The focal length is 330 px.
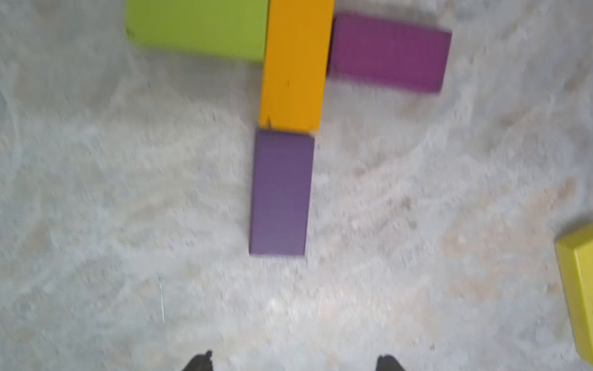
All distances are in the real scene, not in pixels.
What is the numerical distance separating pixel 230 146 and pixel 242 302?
8.2cm

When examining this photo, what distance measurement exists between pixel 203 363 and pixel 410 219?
0.456 ft

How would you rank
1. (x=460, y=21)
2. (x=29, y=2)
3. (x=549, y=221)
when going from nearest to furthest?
(x=29, y=2) < (x=460, y=21) < (x=549, y=221)

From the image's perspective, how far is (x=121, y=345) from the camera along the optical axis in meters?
0.184

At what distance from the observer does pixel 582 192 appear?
0.205 metres

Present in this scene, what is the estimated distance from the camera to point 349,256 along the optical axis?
7.55 inches

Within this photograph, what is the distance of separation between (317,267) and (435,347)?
96mm

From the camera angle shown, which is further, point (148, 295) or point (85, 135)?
point (148, 295)

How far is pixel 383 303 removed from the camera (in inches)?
7.94

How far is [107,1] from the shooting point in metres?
0.148

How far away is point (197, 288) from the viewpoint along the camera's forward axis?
183 mm

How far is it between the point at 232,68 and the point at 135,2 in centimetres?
4.7

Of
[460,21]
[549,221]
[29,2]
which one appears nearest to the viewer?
[29,2]

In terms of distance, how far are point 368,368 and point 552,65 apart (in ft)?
0.648

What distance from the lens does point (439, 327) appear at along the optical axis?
0.694 feet

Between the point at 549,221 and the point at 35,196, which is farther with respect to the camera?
the point at 549,221

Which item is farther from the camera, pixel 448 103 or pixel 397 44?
pixel 448 103

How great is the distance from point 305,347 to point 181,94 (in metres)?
0.151

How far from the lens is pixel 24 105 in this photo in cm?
15.2

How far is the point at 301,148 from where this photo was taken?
162mm

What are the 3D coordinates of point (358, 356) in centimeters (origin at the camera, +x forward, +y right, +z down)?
(20.7, 3.9, 9.9)

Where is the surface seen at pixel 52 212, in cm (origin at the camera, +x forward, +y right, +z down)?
(16.4, -12.0, 1.2)

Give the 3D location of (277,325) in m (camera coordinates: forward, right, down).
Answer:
(0.195, -0.011, 0.076)
